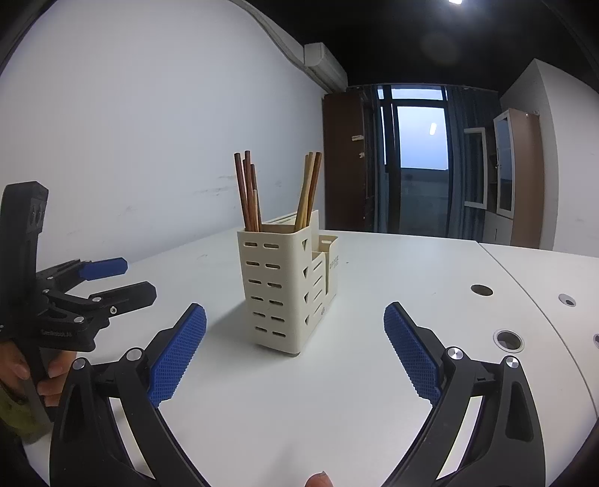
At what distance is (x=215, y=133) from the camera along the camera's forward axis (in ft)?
3.34

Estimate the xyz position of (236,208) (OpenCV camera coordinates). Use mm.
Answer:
(-354, -216, 1240)

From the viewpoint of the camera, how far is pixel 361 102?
1977 millimetres

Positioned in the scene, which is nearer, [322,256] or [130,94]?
[322,256]

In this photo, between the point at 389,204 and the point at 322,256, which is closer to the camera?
the point at 322,256

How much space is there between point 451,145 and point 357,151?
1582mm

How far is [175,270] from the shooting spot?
606 millimetres

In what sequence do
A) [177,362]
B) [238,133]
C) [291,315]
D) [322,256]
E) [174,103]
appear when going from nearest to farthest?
[177,362]
[291,315]
[322,256]
[174,103]
[238,133]

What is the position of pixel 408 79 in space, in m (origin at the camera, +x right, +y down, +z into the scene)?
(1.506, -2.309, 2.273)

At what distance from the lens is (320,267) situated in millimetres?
322

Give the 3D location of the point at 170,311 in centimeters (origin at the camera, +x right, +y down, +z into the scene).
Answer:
(-25.6, 12.9, 39.3)

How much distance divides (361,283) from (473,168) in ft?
9.92

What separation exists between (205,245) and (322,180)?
5.644 feet

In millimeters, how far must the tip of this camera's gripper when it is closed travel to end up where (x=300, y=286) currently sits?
128

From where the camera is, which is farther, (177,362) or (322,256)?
(322,256)

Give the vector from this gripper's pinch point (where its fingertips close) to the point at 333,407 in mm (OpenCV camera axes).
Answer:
(35, 133, 70)

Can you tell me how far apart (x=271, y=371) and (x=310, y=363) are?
0.05m

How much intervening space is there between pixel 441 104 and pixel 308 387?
11.947 ft

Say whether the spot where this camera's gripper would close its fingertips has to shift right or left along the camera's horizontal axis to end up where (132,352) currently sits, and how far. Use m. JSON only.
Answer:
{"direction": "left", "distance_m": 0.062}

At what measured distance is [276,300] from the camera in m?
0.26

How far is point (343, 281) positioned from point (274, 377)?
29.7cm

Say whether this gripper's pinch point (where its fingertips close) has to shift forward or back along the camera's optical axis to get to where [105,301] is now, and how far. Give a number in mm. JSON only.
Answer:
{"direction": "back", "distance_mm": 29}

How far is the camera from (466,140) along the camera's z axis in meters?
2.21

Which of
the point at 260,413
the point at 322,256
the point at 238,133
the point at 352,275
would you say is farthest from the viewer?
the point at 238,133

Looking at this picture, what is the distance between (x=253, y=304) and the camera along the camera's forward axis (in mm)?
275

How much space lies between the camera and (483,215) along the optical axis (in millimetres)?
2248

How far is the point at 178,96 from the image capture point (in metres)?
0.77
